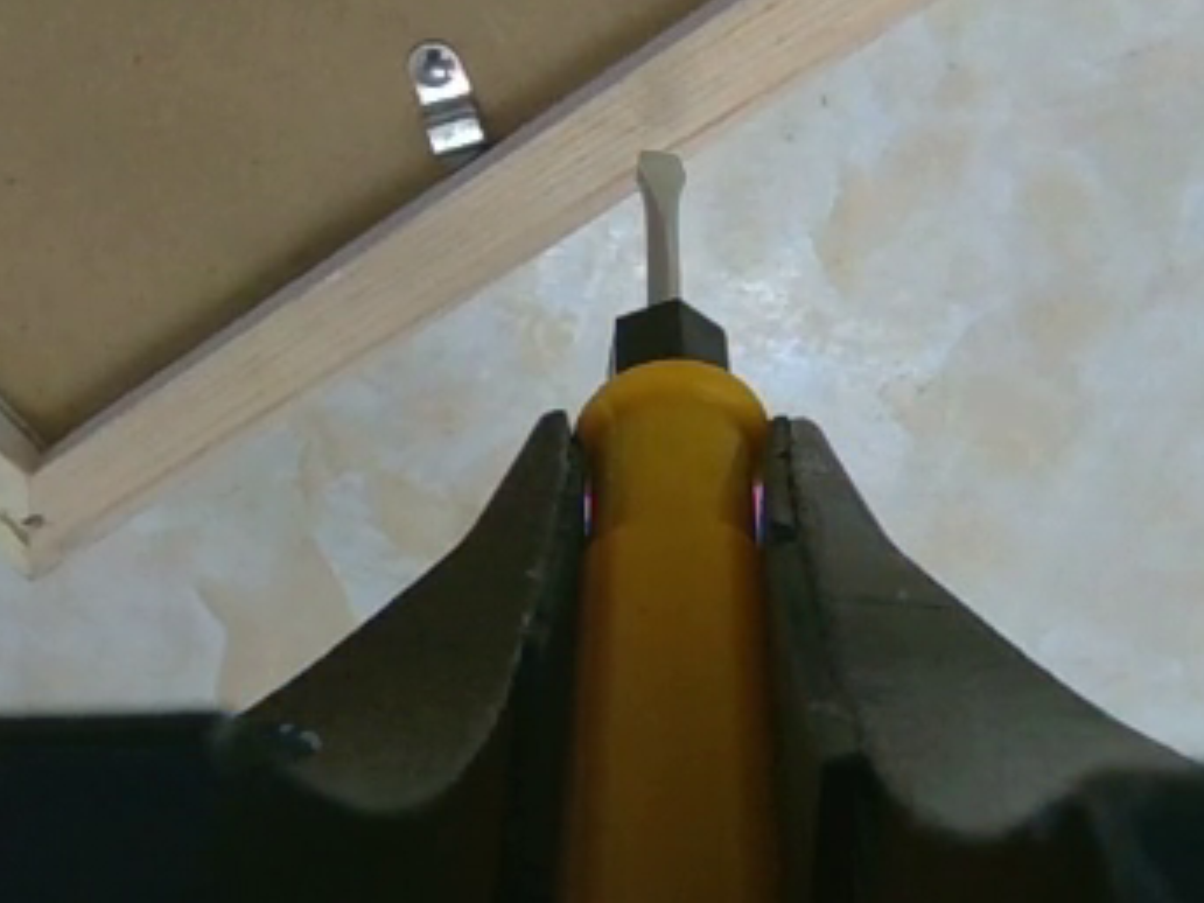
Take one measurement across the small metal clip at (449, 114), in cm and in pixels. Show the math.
Actual span ≈ 1.7 cm
Endpoints: (430, 44), (462, 159)
Span in the image = √((462 − 430)² + (159 − 44)²) = 119 px
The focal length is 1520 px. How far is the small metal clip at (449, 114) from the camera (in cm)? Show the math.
Depth = focal length × actual span ÷ span in the image = 1520 × 1.7 ÷ 119 = 21.7 cm
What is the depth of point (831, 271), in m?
0.240
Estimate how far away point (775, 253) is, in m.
0.238
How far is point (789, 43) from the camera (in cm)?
20.4
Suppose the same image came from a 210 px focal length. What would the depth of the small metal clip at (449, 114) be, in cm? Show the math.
Depth = focal length × actual span ÷ span in the image = 210 × 1.7 ÷ 119 = 3.0 cm
